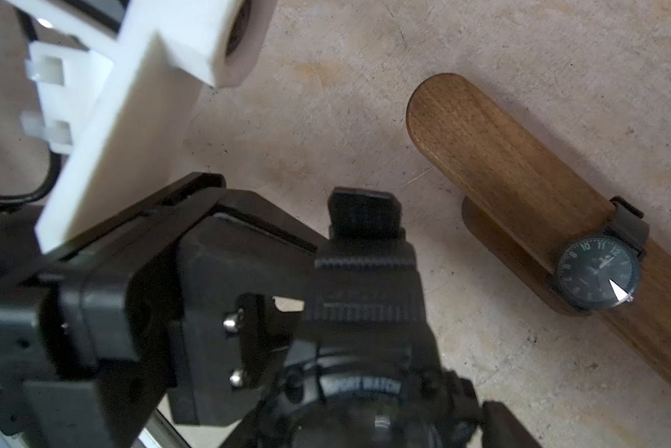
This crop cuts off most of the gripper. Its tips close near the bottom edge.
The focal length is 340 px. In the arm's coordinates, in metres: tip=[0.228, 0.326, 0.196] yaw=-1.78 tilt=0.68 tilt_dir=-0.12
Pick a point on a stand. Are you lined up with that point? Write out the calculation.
Stand: at (515, 168)
Spot straight below the gripper: (374, 434)
Gap right in the picture ≈ 0.077 m
Gap up in the picture ≈ 0.113 m
Picture right, in the arm's axes = (cos(yaw), sin(yaw)) = (cos(-1.78), sin(-1.78)) = (-0.208, -0.978)
Picture up, in the arm's axes = (-sin(yaw), cos(yaw)) = (0.978, -0.208)
Move = gap right * picture right + gap up * picture up = 0.077 * (-0.208, -0.978) + 0.113 * (0.978, -0.208) = (0.094, -0.099) m
Goal = tip + move = (0.228, 0.326) + (0.094, -0.099) = (0.322, 0.227) m
Length of the move = sqrt(0.094^2 + (-0.099)^2) = 0.137 m
Lined up (within 0.02 m)? 0.137 >= 0.02, so no
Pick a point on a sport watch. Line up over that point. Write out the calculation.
Sport watch: at (356, 446)
Spot straight below the gripper: (374, 434)
Gap right in the picture ≈ -0.003 m
Gap up in the picture ≈ 0.003 m
Picture right, in the arm's axes = (cos(yaw), sin(yaw)) = (cos(-1.78), sin(-1.78)) = (-0.208, -0.978)
Picture up, in the arm's axes = (-sin(yaw), cos(yaw)) = (0.978, -0.208)
Move = gap right * picture right + gap up * picture up = -0.003 * (-0.208, -0.978) + 0.003 * (0.978, -0.208) = (0.004, 0.002) m
Goal = tip + move = (0.228, 0.326) + (0.004, 0.002) = (0.232, 0.328) m
Length of the move = sqrt(0.004^2 + 0.002^2) = 0.004 m
Lined up before moving (within 0.02 m)? 0.004 < 0.02, so yes
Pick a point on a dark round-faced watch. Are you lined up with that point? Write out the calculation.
Dark round-faced watch: at (595, 269)
Spot straight below the gripper: (374, 434)
Gap right in the picture ≈ 0.116 m
Gap up in the picture ≈ 0.056 m
Picture right, in the arm's axes = (cos(yaw), sin(yaw)) = (cos(-1.78), sin(-1.78)) = (-0.208, -0.978)
Picture up, in the arm's axes = (-sin(yaw), cos(yaw)) = (0.978, -0.208)
Move = gap right * picture right + gap up * picture up = 0.116 * (-0.208, -0.978) + 0.056 * (0.978, -0.208) = (0.031, -0.125) m
Goal = tip + move = (0.228, 0.326) + (0.031, -0.125) = (0.259, 0.201) m
Length of the move = sqrt(0.031^2 + (-0.125)^2) = 0.129 m
Lined up (within 0.02 m)? 0.129 >= 0.02, so no
